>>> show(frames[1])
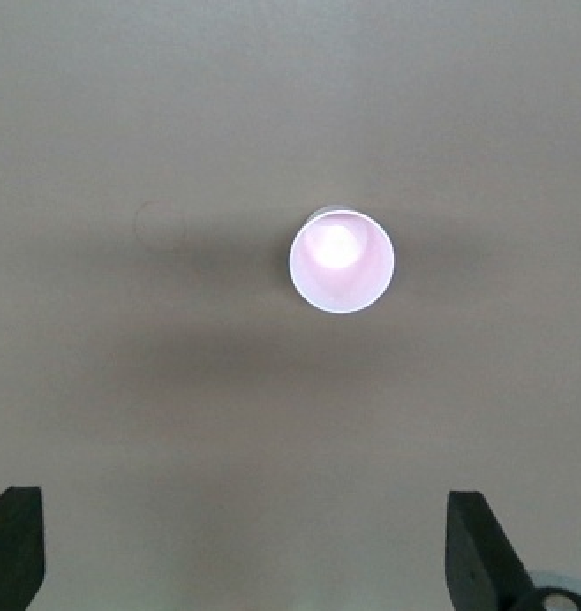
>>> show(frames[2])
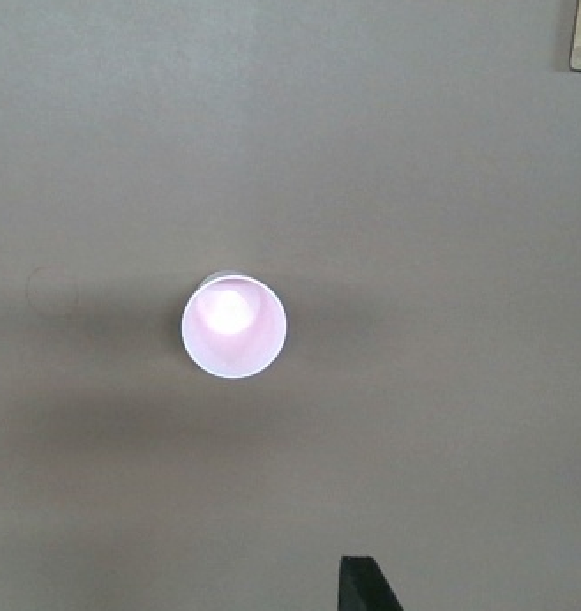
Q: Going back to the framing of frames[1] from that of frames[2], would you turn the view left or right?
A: left
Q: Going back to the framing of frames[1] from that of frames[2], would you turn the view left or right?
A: left
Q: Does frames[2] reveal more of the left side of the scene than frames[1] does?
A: no
